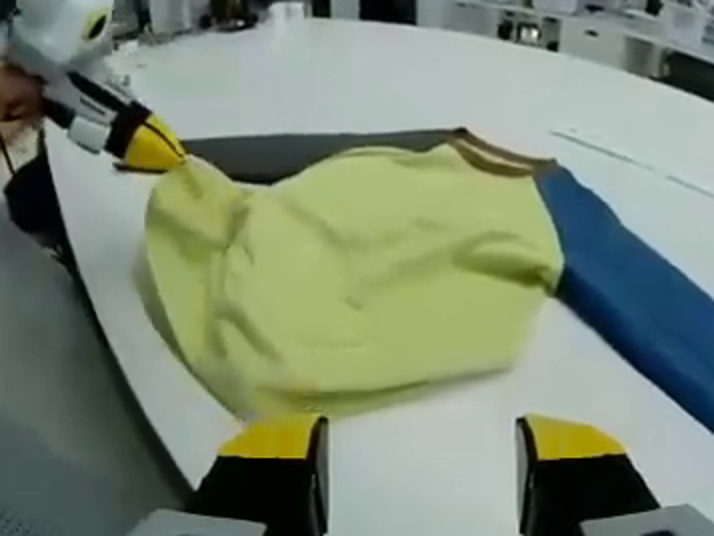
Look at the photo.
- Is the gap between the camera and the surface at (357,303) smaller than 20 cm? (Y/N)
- N.
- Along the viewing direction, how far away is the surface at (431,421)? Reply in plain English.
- I'd estimate 22.7 cm.
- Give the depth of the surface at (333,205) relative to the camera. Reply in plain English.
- The camera is 35.3 cm from the surface at (333,205).
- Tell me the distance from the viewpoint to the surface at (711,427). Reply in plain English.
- I'd estimate 18.2 cm.
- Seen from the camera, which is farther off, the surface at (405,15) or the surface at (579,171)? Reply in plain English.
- The farther one is the surface at (405,15).
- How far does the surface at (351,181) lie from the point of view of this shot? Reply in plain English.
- 39.5 cm.
